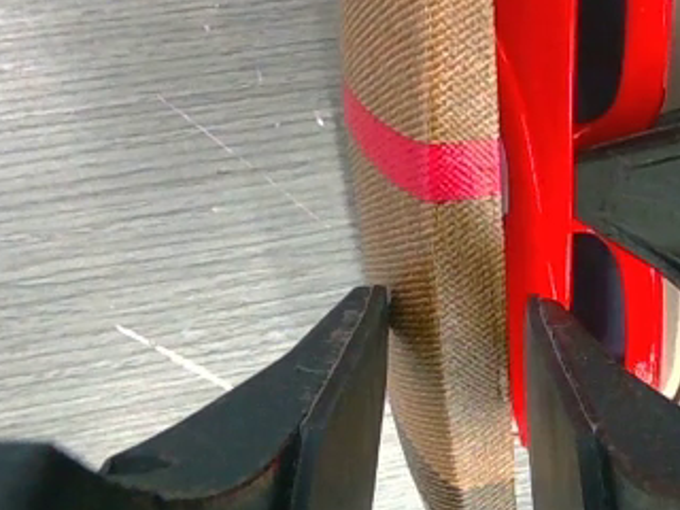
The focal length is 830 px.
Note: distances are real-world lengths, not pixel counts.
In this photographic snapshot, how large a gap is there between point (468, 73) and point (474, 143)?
0.010m

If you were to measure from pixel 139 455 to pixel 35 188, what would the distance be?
0.133 metres

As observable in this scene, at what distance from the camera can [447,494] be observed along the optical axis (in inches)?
5.89

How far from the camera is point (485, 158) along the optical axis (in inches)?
4.79

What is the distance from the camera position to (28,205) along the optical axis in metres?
0.200

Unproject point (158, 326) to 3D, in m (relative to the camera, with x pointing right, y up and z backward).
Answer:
(-0.045, -0.018, -0.219)

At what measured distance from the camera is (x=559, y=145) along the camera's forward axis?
15.1 cm

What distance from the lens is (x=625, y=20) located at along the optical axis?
0.141 metres

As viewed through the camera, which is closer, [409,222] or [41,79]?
[409,222]

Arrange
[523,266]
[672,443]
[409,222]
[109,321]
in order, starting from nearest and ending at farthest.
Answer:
[672,443] → [409,222] → [523,266] → [109,321]

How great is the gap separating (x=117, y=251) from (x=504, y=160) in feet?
0.328

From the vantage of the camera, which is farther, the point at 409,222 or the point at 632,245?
the point at 632,245

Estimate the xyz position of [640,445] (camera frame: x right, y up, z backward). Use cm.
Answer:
(2.9, -1.8, -7.8)

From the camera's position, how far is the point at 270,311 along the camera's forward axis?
0.219 metres

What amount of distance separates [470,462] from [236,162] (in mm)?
91

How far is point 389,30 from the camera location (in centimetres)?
12.1

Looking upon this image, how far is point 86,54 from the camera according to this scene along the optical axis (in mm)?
183

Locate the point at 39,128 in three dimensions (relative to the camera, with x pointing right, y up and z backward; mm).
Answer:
(-65, 28, -191)

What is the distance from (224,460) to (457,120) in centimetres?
6.3

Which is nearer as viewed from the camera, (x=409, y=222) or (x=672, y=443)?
(x=672, y=443)

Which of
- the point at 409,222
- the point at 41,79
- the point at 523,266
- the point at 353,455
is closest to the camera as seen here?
the point at 353,455

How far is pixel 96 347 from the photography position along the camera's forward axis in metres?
0.220
